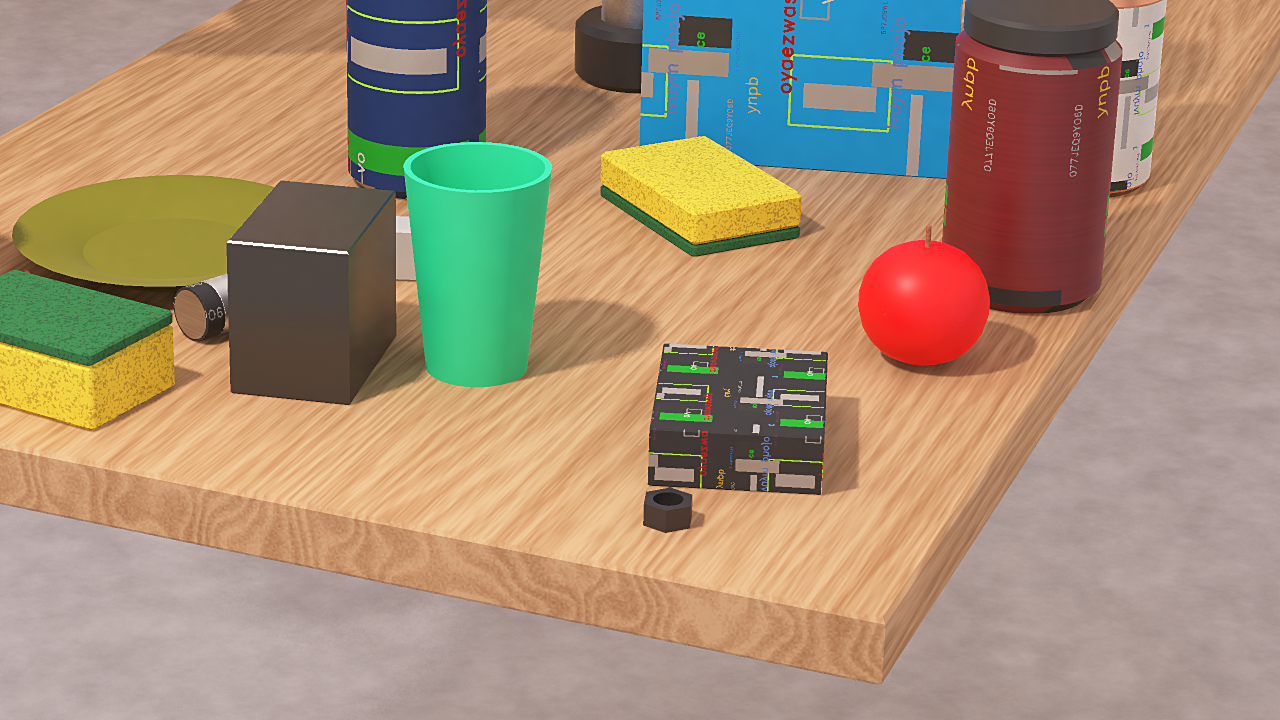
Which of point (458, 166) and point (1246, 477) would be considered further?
point (1246, 477)

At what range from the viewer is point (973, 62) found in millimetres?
1472

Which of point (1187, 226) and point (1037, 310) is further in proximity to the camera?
point (1187, 226)

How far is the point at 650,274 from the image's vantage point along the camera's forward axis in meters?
1.54

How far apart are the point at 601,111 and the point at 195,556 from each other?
122.7 centimetres

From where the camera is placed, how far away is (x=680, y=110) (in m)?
1.68

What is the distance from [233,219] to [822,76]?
32.3cm

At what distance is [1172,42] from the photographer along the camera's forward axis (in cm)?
191.6

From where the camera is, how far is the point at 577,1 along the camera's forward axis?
1961 millimetres

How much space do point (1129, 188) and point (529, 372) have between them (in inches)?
15.64

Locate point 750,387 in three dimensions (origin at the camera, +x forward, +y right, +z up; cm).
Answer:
(135.3, 4.8, -1.2)

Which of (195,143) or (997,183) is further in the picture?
(195,143)

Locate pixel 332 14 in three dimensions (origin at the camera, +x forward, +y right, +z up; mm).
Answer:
(1923, -188, 211)

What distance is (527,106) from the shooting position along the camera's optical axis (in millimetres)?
1772

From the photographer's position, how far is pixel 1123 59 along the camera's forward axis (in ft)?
5.33

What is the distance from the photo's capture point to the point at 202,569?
2864mm

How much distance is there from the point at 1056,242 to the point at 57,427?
475 millimetres

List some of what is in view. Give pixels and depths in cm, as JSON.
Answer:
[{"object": "jar", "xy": [1033, 148], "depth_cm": 147.0}, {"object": "nut", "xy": [667, 510], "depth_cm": 127.8}]
